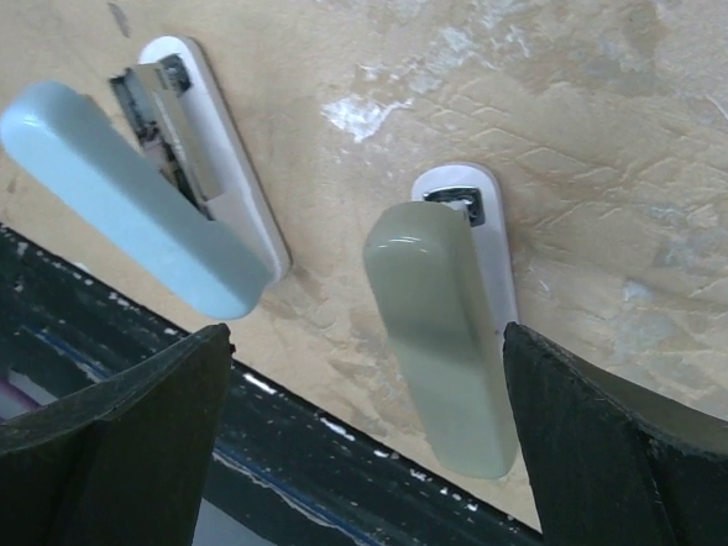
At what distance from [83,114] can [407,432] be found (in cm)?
17.9

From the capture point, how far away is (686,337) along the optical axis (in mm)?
172

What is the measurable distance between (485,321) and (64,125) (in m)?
0.133

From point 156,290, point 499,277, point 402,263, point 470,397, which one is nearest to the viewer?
point 402,263

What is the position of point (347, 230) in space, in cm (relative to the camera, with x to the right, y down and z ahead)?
(-0.6, -1.7, 21.2)

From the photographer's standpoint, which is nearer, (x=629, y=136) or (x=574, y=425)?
(x=574, y=425)

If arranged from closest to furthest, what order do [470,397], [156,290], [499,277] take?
1. [470,397]
2. [499,277]
3. [156,290]

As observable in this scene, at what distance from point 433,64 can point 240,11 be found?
76 mm

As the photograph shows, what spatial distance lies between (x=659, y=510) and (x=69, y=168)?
0.169m

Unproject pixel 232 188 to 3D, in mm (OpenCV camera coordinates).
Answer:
(-52, -33, 212)

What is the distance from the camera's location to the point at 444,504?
0.248 meters

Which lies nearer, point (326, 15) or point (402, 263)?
point (402, 263)

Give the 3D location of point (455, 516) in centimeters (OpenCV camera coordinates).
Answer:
(4.2, 11.3, 24.8)

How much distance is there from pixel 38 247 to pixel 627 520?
1.066ft

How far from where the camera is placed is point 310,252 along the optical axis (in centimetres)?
22.5

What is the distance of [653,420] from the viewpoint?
8.1 cm

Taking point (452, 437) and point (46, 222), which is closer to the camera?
point (452, 437)

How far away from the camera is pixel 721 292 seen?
0.162 m

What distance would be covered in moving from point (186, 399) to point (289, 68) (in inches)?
5.06

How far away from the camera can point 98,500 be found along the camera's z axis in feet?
0.273

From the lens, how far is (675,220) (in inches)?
6.29

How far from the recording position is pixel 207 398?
12.8 centimetres

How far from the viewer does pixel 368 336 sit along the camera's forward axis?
230 mm
